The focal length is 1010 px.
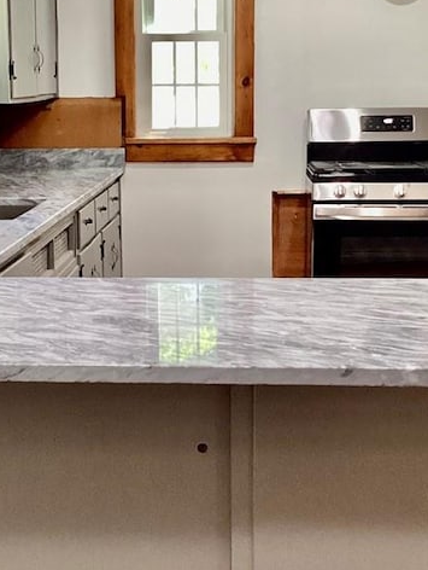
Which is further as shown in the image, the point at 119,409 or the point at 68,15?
the point at 68,15

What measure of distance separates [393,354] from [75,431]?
62 cm

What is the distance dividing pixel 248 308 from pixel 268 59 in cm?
349

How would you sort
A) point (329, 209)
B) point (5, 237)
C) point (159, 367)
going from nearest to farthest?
point (159, 367)
point (5, 237)
point (329, 209)

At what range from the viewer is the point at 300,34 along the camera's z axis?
209 inches

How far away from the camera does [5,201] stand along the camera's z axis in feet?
13.3

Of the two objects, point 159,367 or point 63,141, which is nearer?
point 159,367

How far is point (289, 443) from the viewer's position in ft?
6.19

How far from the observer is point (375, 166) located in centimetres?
518

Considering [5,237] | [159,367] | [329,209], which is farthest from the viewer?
[329,209]

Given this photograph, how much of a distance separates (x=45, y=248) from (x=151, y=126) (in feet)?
6.79

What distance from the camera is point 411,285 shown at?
7.66 feet

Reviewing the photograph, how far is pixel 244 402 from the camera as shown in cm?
188

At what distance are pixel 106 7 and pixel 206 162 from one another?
98 centimetres

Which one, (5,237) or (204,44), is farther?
(204,44)

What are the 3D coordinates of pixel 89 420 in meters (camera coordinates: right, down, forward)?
(-0.24, 0.26, 1.92)

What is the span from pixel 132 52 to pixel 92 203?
124 cm

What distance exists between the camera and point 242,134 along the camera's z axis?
5420mm

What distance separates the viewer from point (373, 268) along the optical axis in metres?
4.91

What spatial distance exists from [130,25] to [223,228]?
120cm

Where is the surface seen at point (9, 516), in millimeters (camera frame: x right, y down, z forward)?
(-398, 447, 1956)

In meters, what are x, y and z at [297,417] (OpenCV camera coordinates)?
(0.15, 0.24, 1.88)

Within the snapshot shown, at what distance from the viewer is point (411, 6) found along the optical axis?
5.27m
